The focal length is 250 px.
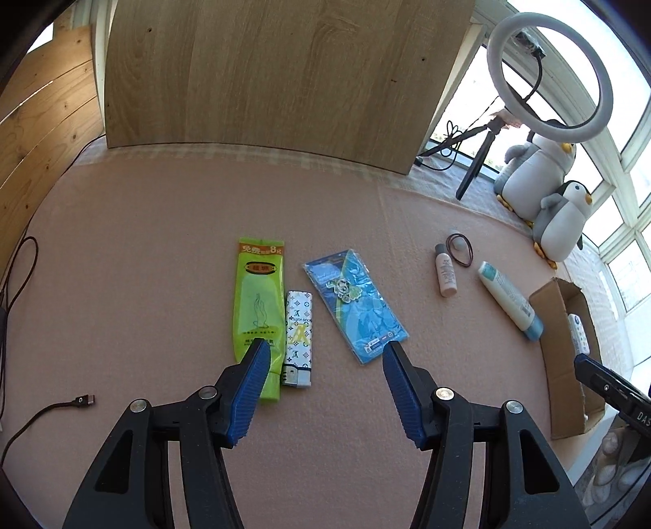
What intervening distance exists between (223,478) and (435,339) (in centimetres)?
24.9

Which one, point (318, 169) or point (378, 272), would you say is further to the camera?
point (318, 169)

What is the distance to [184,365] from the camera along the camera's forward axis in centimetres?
16.7

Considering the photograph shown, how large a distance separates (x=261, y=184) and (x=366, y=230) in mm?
149

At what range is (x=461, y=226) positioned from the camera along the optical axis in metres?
0.376

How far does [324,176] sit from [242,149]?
139 millimetres

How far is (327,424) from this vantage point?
0.178 m

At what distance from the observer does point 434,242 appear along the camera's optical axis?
1.082 feet

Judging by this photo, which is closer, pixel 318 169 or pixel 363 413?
pixel 363 413

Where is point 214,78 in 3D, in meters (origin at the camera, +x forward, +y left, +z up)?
(0.249, 0.161, 0.285)

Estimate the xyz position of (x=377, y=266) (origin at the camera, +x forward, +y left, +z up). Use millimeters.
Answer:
(278, -57, 10)

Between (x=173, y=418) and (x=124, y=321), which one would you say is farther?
(x=124, y=321)

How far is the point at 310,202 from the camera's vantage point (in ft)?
1.011

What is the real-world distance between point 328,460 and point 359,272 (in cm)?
18.4

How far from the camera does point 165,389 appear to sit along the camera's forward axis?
152 mm

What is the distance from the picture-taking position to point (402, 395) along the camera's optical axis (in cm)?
8.2

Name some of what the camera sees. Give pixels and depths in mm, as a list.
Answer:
- blue packet (355,303): 240 mm
- green packet (258,301): 209 mm
- lighter (298,338): 202 mm
- pink mat (143,244): 214 mm

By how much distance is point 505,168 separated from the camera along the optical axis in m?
0.488
